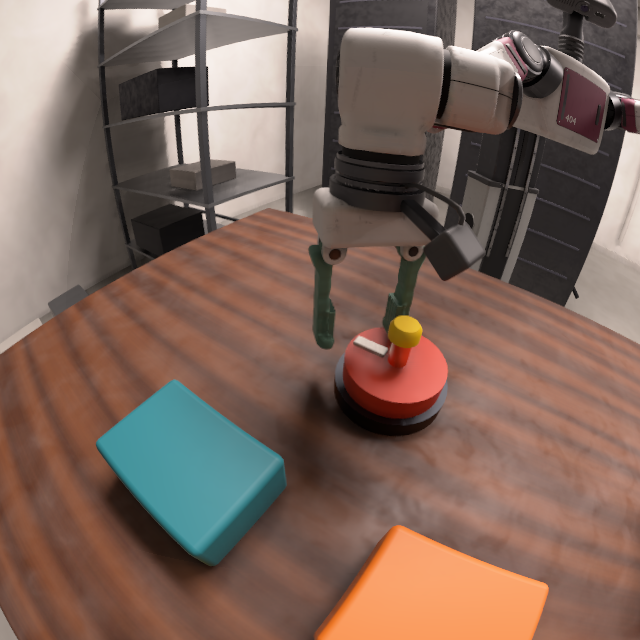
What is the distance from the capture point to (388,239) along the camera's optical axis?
0.220 m

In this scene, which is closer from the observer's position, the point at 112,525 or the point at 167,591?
the point at 167,591

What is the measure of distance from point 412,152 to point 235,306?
0.297 meters

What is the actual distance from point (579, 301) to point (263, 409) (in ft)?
8.671

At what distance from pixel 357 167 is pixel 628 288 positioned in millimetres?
3751

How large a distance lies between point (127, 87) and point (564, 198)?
2309 millimetres

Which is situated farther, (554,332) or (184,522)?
(554,332)

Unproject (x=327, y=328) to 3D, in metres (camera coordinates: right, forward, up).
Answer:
(0.006, 0.277, -0.007)

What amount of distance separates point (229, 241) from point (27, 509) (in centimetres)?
51.2

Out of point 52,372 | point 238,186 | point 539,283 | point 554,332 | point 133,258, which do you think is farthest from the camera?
point 133,258

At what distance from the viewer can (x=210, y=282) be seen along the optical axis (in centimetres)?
45.1

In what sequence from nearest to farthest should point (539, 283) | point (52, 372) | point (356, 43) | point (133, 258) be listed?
1. point (356, 43)
2. point (52, 372)
3. point (539, 283)
4. point (133, 258)

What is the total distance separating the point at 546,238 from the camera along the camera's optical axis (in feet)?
4.562

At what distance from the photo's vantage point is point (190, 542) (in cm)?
14.5

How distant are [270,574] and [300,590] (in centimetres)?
2.3

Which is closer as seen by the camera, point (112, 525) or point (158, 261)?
point (112, 525)

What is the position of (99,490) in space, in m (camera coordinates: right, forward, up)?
(-0.185, 0.200, -0.143)

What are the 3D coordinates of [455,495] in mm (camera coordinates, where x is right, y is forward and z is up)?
(109, 219, -142)

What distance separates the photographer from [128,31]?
3.871 feet

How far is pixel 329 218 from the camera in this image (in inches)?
8.00

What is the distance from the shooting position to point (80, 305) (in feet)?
1.303

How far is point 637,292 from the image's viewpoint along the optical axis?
2.190 m

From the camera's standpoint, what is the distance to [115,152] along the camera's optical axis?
159.0 centimetres
